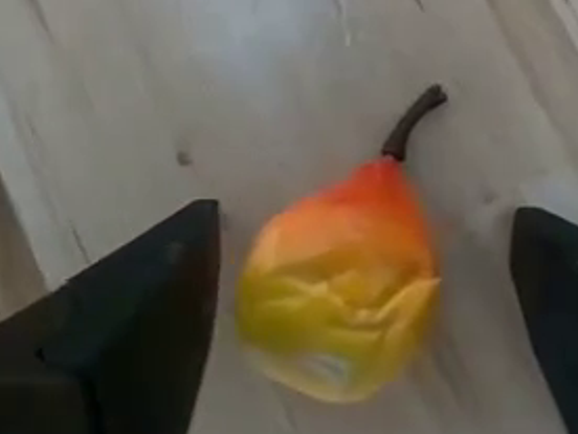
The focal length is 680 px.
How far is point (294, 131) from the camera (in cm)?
11.5
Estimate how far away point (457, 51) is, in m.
0.115
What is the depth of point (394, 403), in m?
0.109
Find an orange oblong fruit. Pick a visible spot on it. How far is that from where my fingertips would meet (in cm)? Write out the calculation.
Where the fingertips would meet: at (369, 246), depth ≈ 11.0 cm
Orange oblong fruit: at (336, 290), depth ≈ 8.7 cm
Forward = object depth − fingertip depth = 8.7 − 11.0 = -2.3 cm
Right of the fingertips ≈ -0.6 cm
Down from the fingertips ≈ 0.2 cm
Total distance = √(forward² + right² + down²) = √((-2.3)² + (-0.6)² + 0.2²) = 2.4 cm
